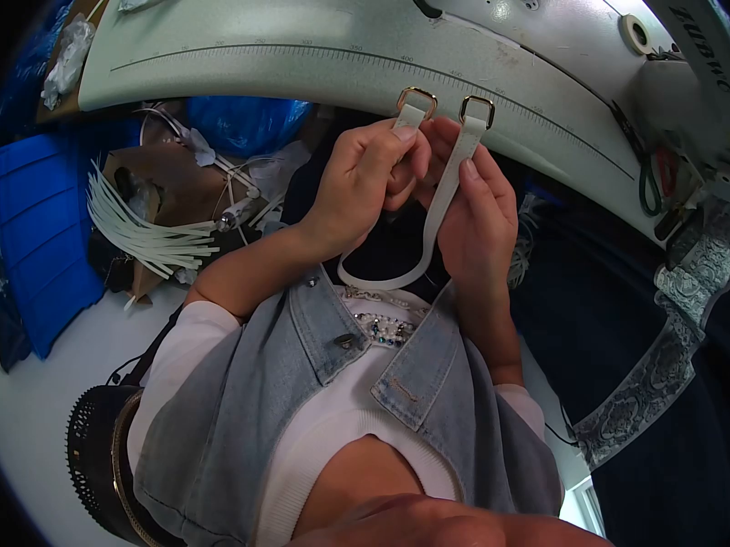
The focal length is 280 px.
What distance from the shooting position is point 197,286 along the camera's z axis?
0.287 metres

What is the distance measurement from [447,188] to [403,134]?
0.063m

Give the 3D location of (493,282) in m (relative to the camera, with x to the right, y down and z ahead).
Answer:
(0.107, 0.007, 0.217)

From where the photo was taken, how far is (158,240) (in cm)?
66.3

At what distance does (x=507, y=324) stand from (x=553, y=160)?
19.8 cm

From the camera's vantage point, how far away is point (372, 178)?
16.3cm

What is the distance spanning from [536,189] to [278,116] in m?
0.822

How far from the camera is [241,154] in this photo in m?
0.874

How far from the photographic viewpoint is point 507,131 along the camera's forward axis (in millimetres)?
236

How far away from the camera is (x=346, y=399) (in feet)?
0.680

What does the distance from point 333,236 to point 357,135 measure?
0.235 feet

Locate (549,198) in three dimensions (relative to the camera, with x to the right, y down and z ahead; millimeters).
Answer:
(579, -242, 724)

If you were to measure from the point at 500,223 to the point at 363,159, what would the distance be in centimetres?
10.7

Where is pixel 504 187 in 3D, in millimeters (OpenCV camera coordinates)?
(106, -67, 189)

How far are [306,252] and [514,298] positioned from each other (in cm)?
105.3

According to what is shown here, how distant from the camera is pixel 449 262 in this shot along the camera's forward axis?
23.6 cm

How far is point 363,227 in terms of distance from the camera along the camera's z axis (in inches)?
7.41

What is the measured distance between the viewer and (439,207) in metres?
0.222
